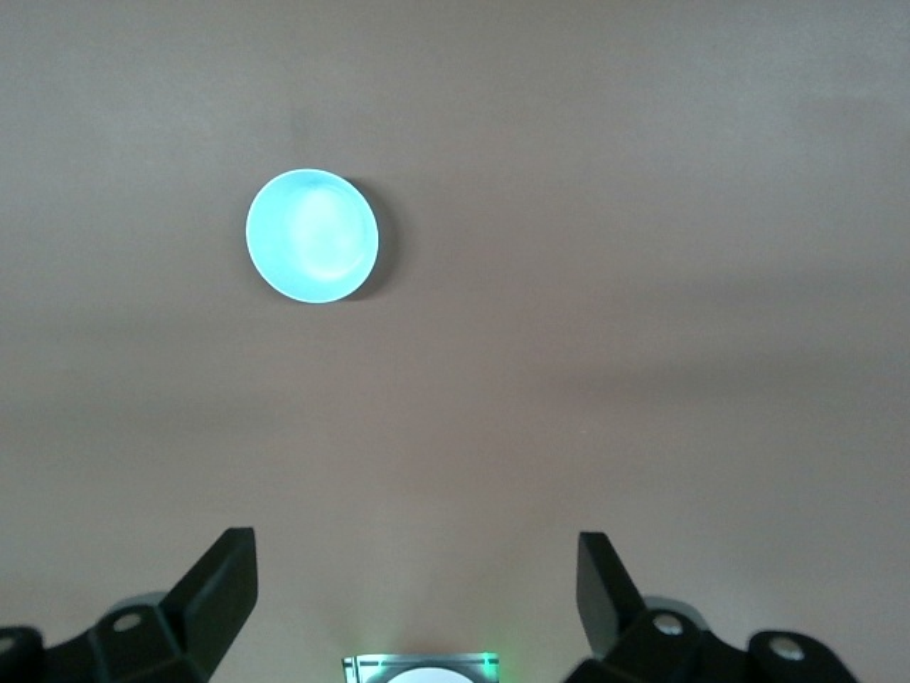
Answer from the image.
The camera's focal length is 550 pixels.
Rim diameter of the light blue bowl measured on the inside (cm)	11.2
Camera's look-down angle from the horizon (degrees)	73
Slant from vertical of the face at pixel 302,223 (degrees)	86
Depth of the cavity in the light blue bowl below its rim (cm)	2.6
